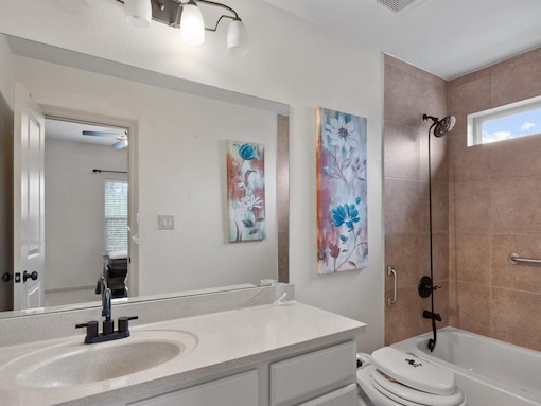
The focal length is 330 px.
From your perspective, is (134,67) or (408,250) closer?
(134,67)

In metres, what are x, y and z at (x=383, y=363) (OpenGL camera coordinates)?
(0.58, -0.82, -1.61)

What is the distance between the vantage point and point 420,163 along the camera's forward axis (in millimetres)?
2489

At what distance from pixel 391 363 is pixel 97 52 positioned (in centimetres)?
192

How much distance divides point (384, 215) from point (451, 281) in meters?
0.98

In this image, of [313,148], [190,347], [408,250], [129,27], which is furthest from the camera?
[408,250]

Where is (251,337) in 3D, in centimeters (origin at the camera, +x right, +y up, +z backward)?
(-7, -49, -119)

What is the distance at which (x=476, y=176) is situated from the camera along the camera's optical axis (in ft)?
8.17

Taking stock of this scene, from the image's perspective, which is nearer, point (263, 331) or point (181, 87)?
point (263, 331)

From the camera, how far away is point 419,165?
2.48 metres

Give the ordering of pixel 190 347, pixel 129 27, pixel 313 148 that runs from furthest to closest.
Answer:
pixel 313 148
pixel 129 27
pixel 190 347

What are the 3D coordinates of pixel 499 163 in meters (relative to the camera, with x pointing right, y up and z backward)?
(1.69, 0.29, -2.36)

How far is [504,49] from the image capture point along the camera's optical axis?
7.30 ft

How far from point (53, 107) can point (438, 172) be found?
253 centimetres

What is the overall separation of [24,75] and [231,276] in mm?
1125

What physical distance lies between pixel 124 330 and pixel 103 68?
1017 millimetres

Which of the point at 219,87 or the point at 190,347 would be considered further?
the point at 219,87

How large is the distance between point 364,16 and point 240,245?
4.84ft

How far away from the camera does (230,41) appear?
1.56 metres

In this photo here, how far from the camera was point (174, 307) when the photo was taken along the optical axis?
1.45 m

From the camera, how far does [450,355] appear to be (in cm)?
242

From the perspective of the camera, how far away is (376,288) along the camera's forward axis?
2.18m

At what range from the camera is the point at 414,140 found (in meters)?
2.46
